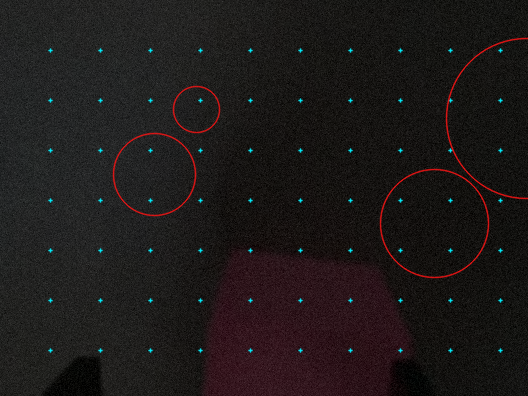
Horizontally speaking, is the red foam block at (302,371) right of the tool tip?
yes
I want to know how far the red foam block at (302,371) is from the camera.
Close to 147 mm.
